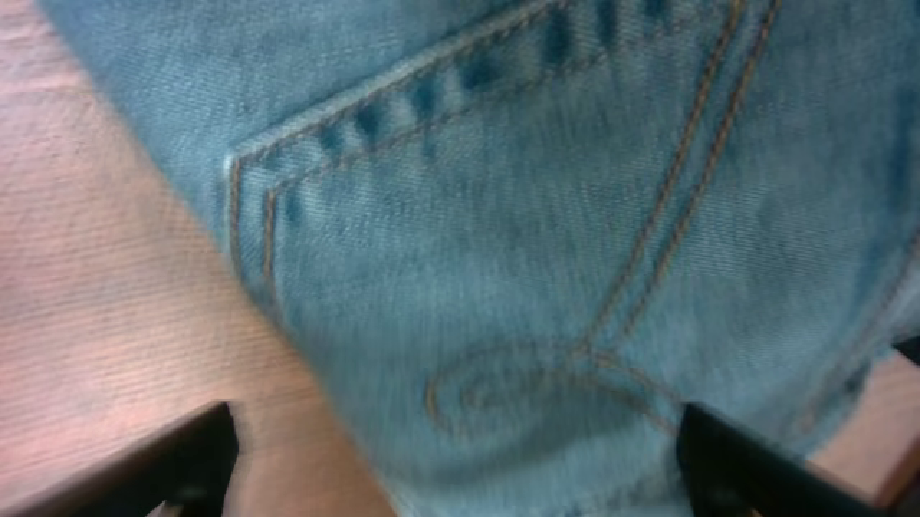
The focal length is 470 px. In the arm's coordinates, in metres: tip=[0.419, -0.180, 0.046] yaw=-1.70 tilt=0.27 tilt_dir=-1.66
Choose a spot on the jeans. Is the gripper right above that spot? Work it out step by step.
Jeans: pixel (554, 206)
Where the gripper would land: (413, 304)
Offset right in the picture ≈ 0.041 m
Offset up in the picture ≈ 0.027 m
Picture right, in the arm's axes = (cos(yaw), sin(yaw)) = (cos(-1.70), sin(-1.70)) = (-0.129, -0.992)
Picture up, in the arm's axes = (-sin(yaw), cos(yaw)) = (0.992, -0.129)
Move = offset right * picture right + offset up * picture up = 0.041 * (-0.129, -0.992) + 0.027 * (0.992, -0.129) = (0.021, -0.044) m
Goal = tip + move = (0.419, -0.180) + (0.021, -0.044) = (0.440, -0.224) m
Length of the move = sqrt(0.021^2 + (-0.044)^2) = 0.049 m
Lined up (within 0.02 m)? 0.049 >= 0.02, so no
